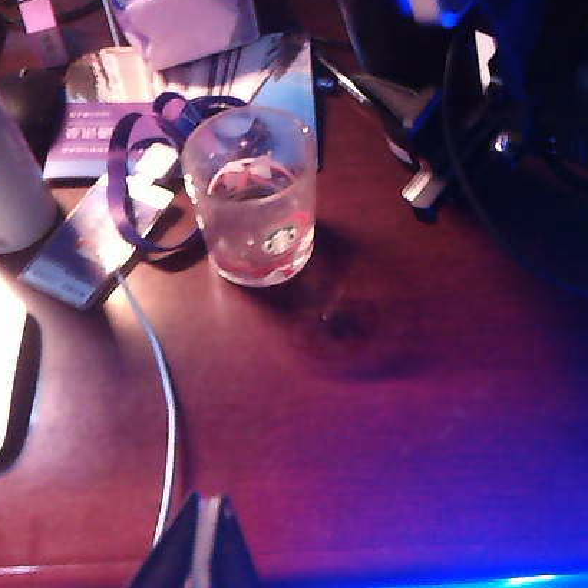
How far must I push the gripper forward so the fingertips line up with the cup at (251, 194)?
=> 27.5 centimeters.
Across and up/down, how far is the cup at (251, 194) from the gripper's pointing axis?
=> Left 0.4 centimeters and down 7.5 centimeters.
